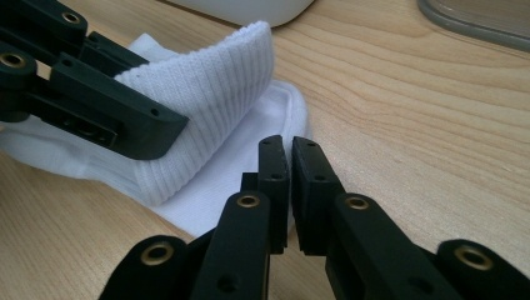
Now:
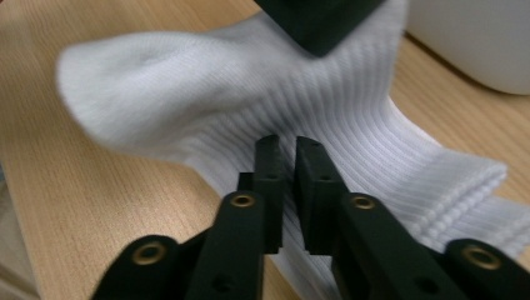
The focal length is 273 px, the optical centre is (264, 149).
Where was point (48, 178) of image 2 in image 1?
out of view
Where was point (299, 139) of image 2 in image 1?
on the gripper
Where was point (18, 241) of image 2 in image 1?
out of view
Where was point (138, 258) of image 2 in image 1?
on the gripper
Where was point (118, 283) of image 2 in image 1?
on the gripper
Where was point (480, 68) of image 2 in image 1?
[243, 16]
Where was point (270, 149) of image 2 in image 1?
on the gripper
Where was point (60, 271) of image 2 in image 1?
out of view
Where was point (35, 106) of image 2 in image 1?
out of view
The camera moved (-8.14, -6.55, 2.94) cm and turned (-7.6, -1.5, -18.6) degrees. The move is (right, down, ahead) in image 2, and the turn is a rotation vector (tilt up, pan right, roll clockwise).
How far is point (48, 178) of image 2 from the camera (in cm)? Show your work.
Same point in image 1: out of view, so can't triangulate
Estimated depth ~ 12.7 cm
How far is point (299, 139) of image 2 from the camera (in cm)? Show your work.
Same point in image 1: it moves with the camera, so can't triangulate
Estimated depth ~ 9.5 cm
